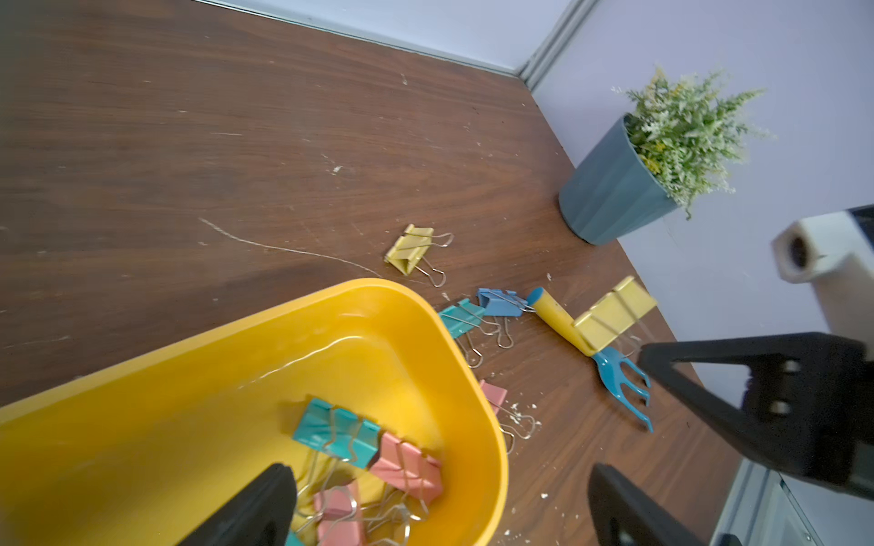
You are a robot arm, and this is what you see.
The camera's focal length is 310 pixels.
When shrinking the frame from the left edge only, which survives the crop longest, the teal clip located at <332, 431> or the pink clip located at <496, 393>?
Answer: the pink clip
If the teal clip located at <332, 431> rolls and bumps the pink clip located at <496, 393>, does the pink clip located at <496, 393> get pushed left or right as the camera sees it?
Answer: right
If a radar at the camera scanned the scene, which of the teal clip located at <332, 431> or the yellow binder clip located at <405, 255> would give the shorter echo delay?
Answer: the teal clip
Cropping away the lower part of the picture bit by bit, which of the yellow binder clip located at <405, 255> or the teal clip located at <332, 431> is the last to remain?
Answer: the yellow binder clip
